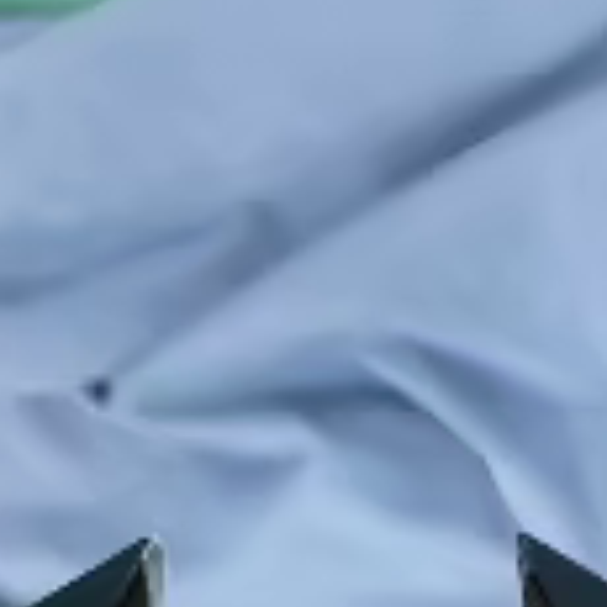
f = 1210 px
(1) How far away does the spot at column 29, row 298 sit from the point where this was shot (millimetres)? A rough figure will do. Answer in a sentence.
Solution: The depth of the spot at column 29, row 298 is 367 mm.
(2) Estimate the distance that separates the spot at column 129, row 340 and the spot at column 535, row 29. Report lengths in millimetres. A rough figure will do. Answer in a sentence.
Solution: In the real scene, the spot at column 129, row 340 and the spot at column 535, row 29 are separated by 146 mm, point to point.
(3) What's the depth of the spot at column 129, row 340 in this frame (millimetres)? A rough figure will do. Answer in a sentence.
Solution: In this image, the depth of the spot at column 129, row 340 is roughly 352 mm.
